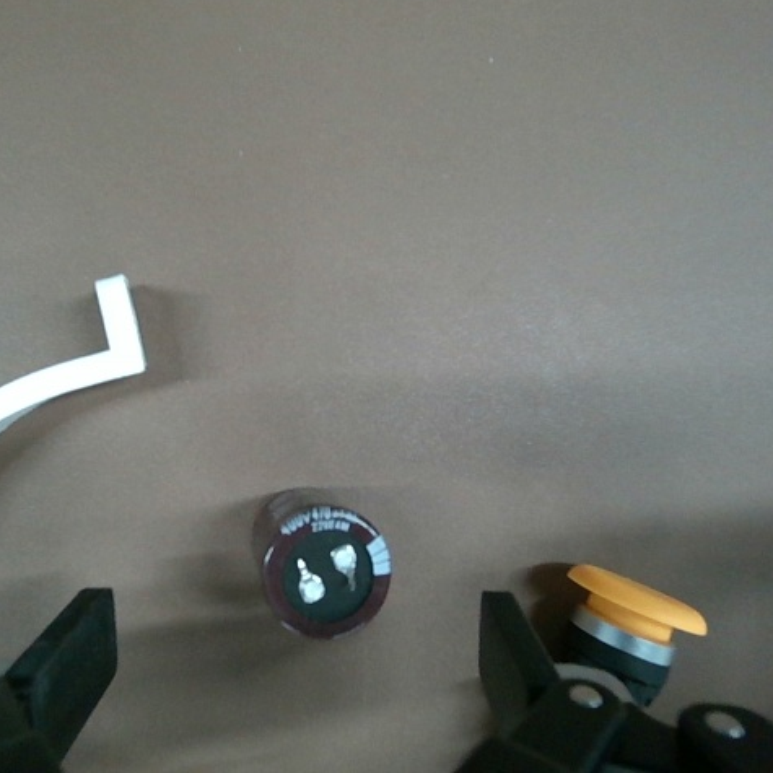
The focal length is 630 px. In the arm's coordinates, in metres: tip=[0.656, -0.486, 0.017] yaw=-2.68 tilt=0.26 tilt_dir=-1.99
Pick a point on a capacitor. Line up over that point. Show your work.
Capacitor: at (323, 557)
Spot straight below the gripper: (297, 627)
Offset right in the image ≈ 0.002 m
Offset up in the image ≈ 0.022 m
Image right, in the arm's axes = (cos(yaw), sin(yaw)) = (cos(-2.68), sin(-2.68)) = (-0.895, -0.445)
Image up, in the arm's axes = (-sin(yaw), cos(yaw)) = (0.445, -0.895)
Move = offset right × image right + offset up × image up = 0.002 × (-0.895, -0.445) + 0.022 × (0.445, -0.895) = (0.008, -0.021) m
Target = tip + move = (0.656, -0.486) + (0.008, -0.021) = (0.664, -0.507) m
Distance to move = √(0.008² + (-0.021)²) = 0.022 m
Lined up already (within 0.02 m)? 0.022 ≥ 0.02, so no
